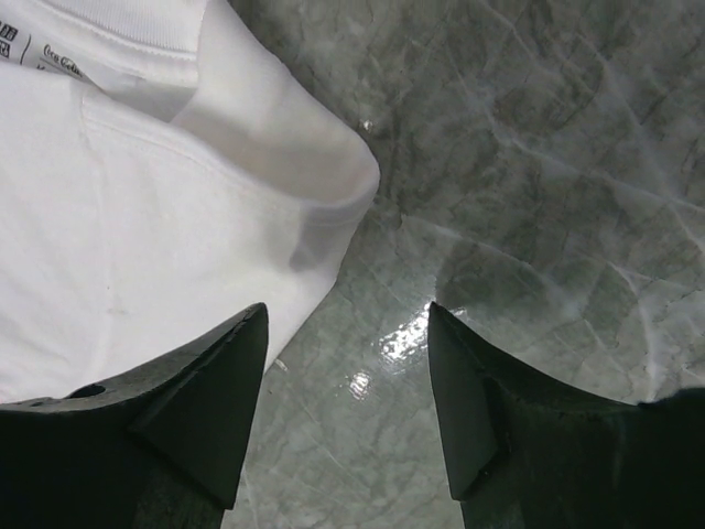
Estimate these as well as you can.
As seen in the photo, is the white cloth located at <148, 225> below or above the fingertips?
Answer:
above
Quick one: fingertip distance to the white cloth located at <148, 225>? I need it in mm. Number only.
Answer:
93
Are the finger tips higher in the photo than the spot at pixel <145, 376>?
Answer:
yes
